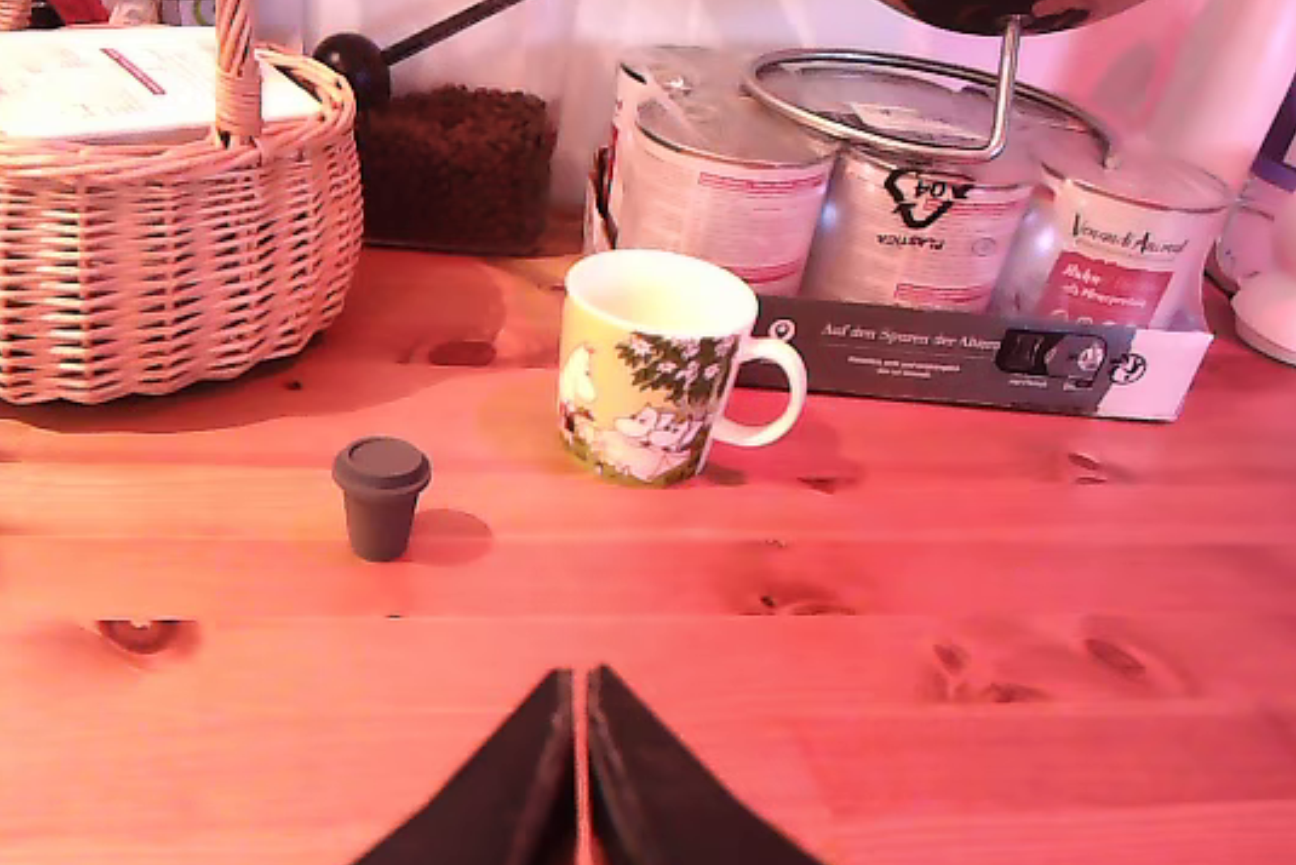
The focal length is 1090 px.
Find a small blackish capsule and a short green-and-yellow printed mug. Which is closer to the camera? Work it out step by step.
Small blackish capsule: at (383, 495), depth ≈ 38.8 cm
Short green-and-yellow printed mug: at (652, 367), depth ≈ 43.9 cm
Depths: 38.8 < 43.9
Closer: small blackish capsule
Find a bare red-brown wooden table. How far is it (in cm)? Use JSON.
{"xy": [1011, 599], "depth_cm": 44.3}
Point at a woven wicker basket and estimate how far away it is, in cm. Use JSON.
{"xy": [102, 233], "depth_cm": 41.7}
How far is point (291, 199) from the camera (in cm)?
47.2
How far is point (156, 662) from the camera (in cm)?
36.3
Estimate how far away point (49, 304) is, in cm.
42.5
